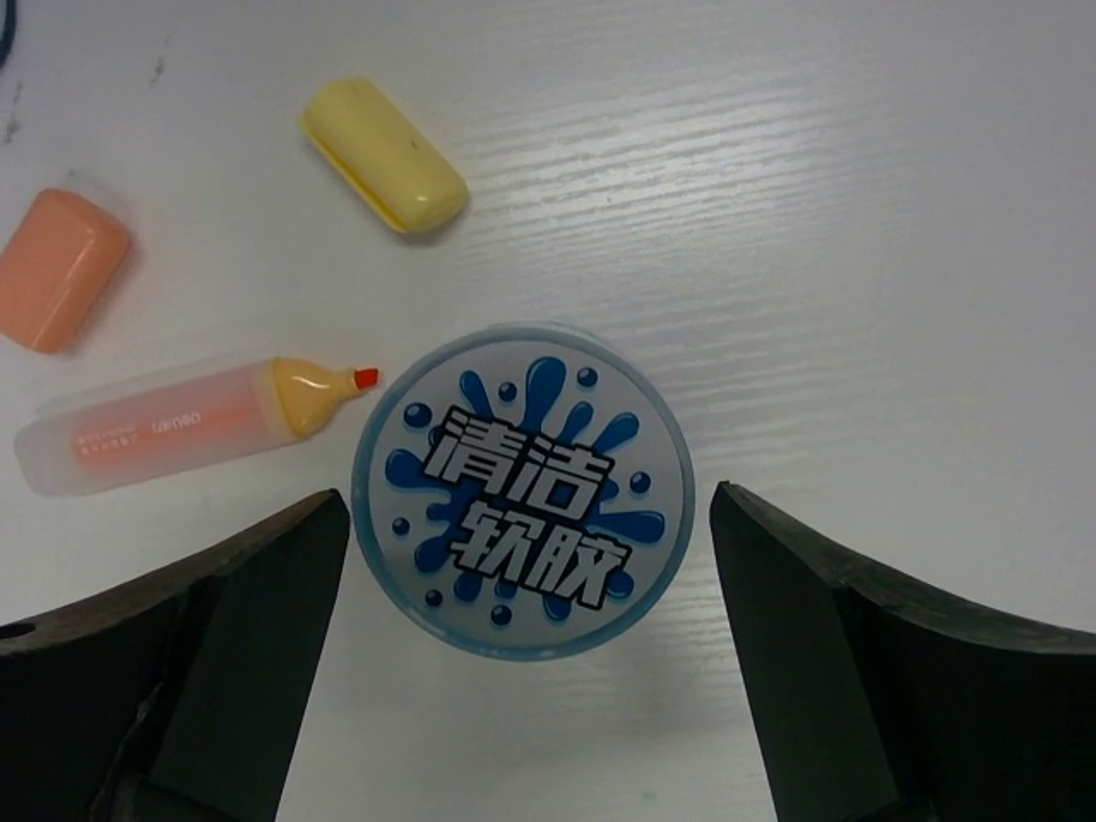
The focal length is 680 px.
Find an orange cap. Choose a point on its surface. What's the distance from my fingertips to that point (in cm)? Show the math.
Where the fingertips would meet: at (527, 504), depth ≈ 14.9 cm
Orange cap: at (59, 266), depth ≈ 17.2 cm
Forward = object depth − fingertip depth = 17.2 − 14.9 = 2.3 cm
Right of the fingertips ≈ -12.1 cm
Down from the fingertips ≈ -5.8 cm
Total distance = √(forward² + right² + down²) = √(2.3² + (-12.1)² + (-5.8)²) = 13.6 cm
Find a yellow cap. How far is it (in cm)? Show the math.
Location: (384, 154)
Edge pixels: (351, 187), (415, 127)
Size in the image = √((415 − 351)² + (187 − 127)²) = 88 px
Physical size ≈ 2.2 cm
Distance from the camera = focal length × physical size / size in the image = 680 × 2.2 / 88 = 17.0 cm
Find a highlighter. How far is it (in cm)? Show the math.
Location: (187, 418)
Edge pixels: (21, 465), (378, 377)
Size in the image = √((378 − 21)² + (465 − 377)²) = 368 px
Physical size ≈ 10.8 cm
Distance from the camera = focal length × physical size / size in the image = 680 × 10.8 / 368 = 20.0 cm
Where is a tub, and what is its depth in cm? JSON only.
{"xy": [524, 483], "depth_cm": 12.6}
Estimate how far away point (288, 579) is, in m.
0.117
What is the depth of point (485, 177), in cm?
18.2
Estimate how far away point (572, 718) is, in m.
0.204
